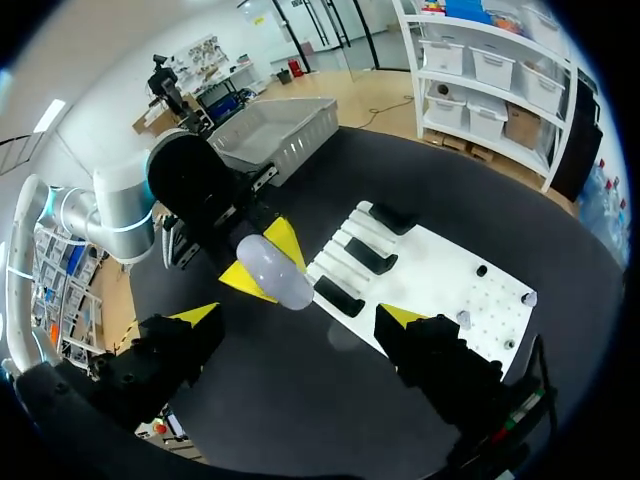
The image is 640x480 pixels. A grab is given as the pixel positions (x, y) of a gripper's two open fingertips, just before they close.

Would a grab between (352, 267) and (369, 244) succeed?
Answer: Yes

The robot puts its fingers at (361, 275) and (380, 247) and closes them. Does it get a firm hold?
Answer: Yes

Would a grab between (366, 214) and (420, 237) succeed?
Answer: Yes

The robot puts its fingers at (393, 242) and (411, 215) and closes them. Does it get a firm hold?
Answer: Yes

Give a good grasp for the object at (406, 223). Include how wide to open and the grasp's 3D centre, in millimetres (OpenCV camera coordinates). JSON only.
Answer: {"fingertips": [[384, 236], [401, 211]], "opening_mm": 46, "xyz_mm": [111, -12, 258]}

